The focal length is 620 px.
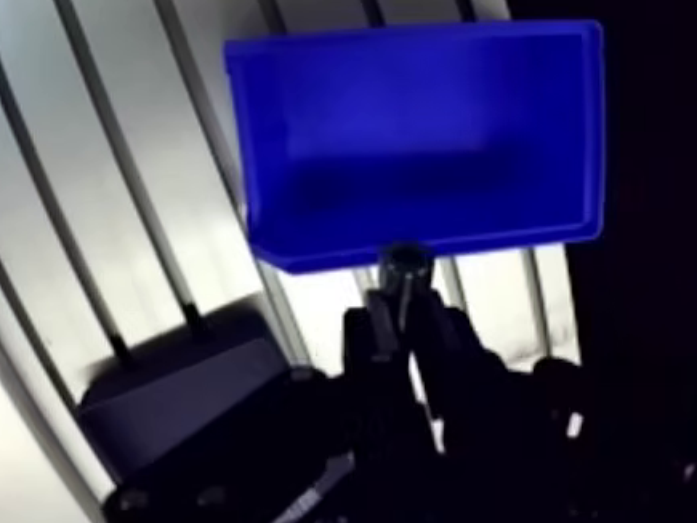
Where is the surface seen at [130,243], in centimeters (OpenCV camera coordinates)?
(-12.0, -1.0, 32.5)

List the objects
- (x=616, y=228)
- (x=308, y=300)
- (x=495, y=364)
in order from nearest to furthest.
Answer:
(x=495, y=364) < (x=308, y=300) < (x=616, y=228)

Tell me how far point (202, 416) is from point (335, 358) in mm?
89

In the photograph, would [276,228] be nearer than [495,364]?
No

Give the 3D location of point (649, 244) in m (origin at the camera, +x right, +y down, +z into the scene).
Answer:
(0.790, -0.041, 1.472)

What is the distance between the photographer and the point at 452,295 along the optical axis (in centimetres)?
36.6

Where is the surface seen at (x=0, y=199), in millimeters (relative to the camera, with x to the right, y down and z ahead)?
(-194, -35, 304)

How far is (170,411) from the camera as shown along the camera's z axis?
354mm

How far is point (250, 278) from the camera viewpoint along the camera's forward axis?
343 millimetres

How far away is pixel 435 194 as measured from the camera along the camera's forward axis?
1.103 feet

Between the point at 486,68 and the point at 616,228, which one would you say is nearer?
the point at 486,68

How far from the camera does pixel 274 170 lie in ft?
1.008

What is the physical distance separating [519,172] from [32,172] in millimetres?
273

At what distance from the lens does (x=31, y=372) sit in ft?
1.130

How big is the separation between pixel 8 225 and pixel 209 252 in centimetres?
11.8

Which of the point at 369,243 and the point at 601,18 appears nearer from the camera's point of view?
the point at 369,243

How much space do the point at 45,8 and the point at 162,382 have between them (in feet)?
0.702

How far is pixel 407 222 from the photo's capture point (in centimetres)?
30.6

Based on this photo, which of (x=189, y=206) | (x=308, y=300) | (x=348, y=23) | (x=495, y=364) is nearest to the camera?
(x=495, y=364)

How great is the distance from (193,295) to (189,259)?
1.06 inches

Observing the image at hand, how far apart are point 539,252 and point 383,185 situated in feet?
0.353

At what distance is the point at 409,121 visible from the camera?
324 millimetres

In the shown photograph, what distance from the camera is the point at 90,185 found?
31.1cm
